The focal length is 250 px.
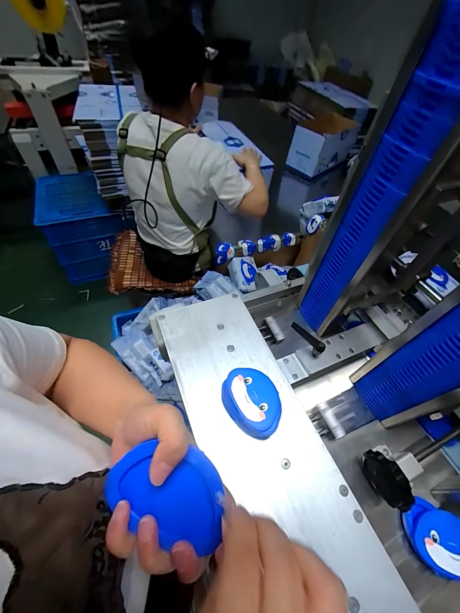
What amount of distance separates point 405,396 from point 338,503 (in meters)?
0.185

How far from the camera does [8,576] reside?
146 mm

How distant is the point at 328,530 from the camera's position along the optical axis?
1.065 ft

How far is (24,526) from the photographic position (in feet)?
0.523

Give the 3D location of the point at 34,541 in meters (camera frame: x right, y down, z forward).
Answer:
(-0.124, 0.149, 0.159)

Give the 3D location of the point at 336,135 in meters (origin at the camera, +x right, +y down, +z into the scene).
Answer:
(0.510, -0.819, 1.196)

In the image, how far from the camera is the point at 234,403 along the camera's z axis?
14.79 inches

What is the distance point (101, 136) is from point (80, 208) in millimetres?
498

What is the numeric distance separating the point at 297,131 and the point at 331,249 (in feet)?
3.589

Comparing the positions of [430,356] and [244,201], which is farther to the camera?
[244,201]

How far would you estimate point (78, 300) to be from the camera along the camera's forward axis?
1647mm

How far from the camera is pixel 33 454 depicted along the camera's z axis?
0.599 ft

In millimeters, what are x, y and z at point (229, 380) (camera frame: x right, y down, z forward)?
(0, 116, 393)

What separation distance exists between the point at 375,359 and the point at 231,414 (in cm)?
25.9

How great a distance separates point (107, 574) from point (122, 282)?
950 millimetres

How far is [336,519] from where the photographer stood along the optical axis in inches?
13.05

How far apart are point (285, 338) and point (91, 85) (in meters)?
1.566

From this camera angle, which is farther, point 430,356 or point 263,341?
point 263,341

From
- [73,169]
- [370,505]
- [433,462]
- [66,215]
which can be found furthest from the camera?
[73,169]

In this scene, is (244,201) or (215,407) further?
(244,201)

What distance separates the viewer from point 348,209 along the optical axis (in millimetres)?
386

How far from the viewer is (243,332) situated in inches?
19.04

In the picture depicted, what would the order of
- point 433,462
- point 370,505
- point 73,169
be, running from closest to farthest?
1. point 370,505
2. point 433,462
3. point 73,169
